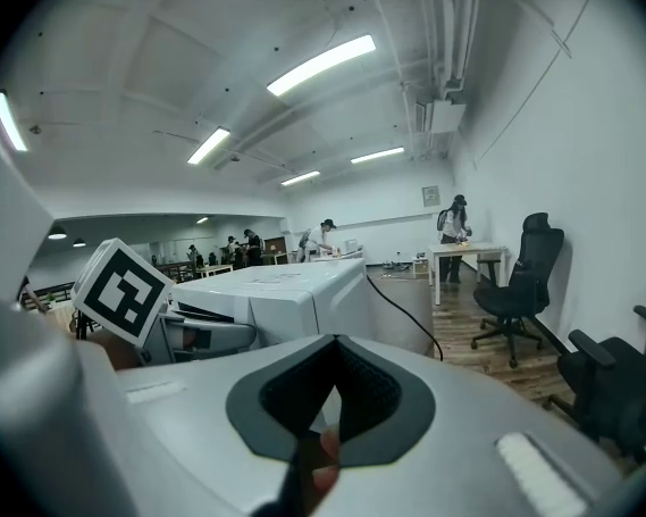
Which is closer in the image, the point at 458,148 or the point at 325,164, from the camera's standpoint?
the point at 458,148

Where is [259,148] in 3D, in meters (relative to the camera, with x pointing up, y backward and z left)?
(2.577, -3.545, 1.542)

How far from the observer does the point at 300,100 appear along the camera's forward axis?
7.475 feet

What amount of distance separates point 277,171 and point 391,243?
4.018 m

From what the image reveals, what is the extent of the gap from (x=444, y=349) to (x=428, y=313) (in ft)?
3.697

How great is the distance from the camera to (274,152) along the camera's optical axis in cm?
382.9

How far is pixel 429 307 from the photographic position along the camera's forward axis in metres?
0.651

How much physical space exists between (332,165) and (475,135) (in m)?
3.724

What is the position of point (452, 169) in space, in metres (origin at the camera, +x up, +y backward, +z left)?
(2.324, -3.478, -3.366)

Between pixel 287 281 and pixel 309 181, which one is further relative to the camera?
pixel 309 181

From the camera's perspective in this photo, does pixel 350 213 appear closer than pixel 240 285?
No

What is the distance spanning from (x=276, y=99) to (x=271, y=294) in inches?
135.32

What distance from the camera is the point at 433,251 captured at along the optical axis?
2.052 m

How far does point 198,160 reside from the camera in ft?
7.940

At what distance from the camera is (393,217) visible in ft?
15.113

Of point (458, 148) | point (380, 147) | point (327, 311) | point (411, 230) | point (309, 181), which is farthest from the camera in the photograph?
point (309, 181)

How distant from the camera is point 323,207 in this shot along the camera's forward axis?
5528 mm

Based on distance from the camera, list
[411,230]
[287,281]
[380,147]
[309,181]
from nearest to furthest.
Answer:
[287,281], [380,147], [411,230], [309,181]

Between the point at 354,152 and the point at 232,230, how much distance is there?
4594mm

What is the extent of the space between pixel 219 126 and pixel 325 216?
159.06 inches

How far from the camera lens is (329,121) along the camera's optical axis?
2.855 meters

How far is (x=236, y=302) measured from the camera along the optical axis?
230 mm

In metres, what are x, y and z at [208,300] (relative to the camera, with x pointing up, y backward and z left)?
(-0.075, -0.274, 0.203)
